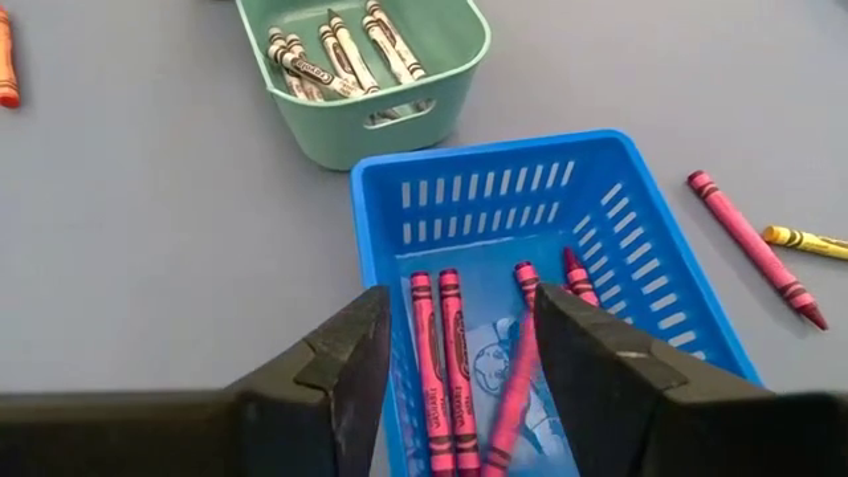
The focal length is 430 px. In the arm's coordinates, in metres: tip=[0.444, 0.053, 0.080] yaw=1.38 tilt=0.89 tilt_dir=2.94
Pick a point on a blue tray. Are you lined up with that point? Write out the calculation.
Blue tray: pixel (472, 210)
Going straight down, the gripper lands at: (447, 375)
Gap right in the image ≈ 0.011 m
Gap up in the image ≈ 0.067 m
Image right, in the arm's axes = (cos(yaw), sin(yaw)) = (cos(1.38), sin(1.38)) = (0.190, 0.982)
Image up, in the arm's axes = (-sin(yaw), cos(yaw)) = (-0.982, 0.190)
Move = gap right · image right + gap up · image up = 0.011 · (0.190, 0.982) + 0.067 · (-0.982, 0.190) = (-0.064, 0.024) m
Target = tip + move = (0.444, 0.053) + (-0.064, 0.024) = (0.380, 0.077) m
Distance to move = √((-0.064)² + 0.024²) = 0.068 m
Lined up (within 0.02 m)? 0.068 ≥ 0.02, so no
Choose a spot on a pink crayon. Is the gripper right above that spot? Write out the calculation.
Pink crayon: pixel (793, 292)
Going straight down, the gripper lands at: (447, 375)
Gap right in the image ≈ 0.161 m
Gap up in the image ≈ 0.039 m
Image right, in the arm's axes = (cos(yaw), sin(yaw)) = (cos(1.38), sin(1.38)) = (0.190, 0.982)
Image up, in the arm's axes = (-sin(yaw), cos(yaw)) = (-0.982, 0.190)
Move = gap right · image right + gap up · image up = 0.161 · (0.190, 0.982) + 0.039 · (-0.982, 0.190) = (-0.008, 0.166) m
Target = tip + move = (0.444, 0.053) + (-0.008, 0.166) = (0.436, 0.219) m
Distance to move = √((-0.008)² + 0.166²) = 0.166 m
Lined up (within 0.02 m)? 0.166 ≥ 0.02, so no
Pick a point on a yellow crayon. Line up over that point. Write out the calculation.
Yellow crayon: pixel (787, 237)
Going straight down, the gripper lands at: (447, 375)
Gap right in the image ≈ 0.170 m
Gap up in the image ≈ 0.068 m
Image right, in the arm's axes = (cos(yaw), sin(yaw)) = (cos(1.38), sin(1.38)) = (0.190, 0.982)
Image up, in the arm's axes = (-sin(yaw), cos(yaw)) = (-0.982, 0.190)
Move = gap right · image right + gap up · image up = 0.170 · (0.190, 0.982) + 0.068 · (-0.982, 0.190) = (-0.034, 0.180) m
Target = tip + move = (0.444, 0.053) + (-0.034, 0.180) = (0.410, 0.233) m
Distance to move = √((-0.034)² + 0.180²) = 0.183 m
Already lined up (within 0.02 m)? 0.183 ≥ 0.02, so no
